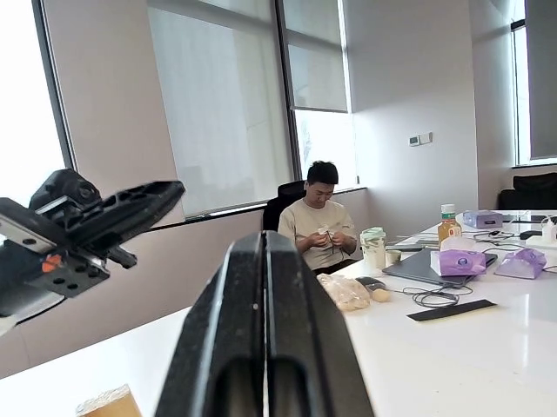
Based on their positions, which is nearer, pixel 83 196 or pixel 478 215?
pixel 83 196

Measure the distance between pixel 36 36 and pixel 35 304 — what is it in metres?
1.60

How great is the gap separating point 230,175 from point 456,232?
135.7 centimetres

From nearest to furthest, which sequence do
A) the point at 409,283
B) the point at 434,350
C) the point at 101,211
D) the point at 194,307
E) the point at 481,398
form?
the point at 194,307 → the point at 101,211 → the point at 481,398 → the point at 434,350 → the point at 409,283

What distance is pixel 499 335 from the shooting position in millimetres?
530

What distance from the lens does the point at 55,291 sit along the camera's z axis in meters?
0.20

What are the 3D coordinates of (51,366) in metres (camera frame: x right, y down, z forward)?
(-0.530, 0.347, 0.636)

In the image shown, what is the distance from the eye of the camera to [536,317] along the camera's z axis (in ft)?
1.87

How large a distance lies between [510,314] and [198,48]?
196.1 centimetres

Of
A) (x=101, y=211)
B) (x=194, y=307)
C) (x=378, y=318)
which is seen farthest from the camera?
(x=378, y=318)

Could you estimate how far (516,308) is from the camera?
0.61m

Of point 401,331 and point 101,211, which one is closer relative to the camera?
point 101,211

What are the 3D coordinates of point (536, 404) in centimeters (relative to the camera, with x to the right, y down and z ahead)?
(38.5, 26.1, 36.9)

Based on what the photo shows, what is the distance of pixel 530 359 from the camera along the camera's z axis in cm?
45.5

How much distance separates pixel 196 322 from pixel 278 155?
207.5 cm

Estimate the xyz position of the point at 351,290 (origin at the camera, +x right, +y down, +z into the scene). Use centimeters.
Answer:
(22.9, 18.9, 74.4)

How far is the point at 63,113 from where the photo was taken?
122.1cm

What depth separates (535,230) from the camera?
107.5 centimetres

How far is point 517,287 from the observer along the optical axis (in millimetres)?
703

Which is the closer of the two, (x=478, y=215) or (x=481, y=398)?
(x=481, y=398)

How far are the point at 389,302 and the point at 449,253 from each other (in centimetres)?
25.8

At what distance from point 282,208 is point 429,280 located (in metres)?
1.05

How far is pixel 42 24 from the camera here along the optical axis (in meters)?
1.16
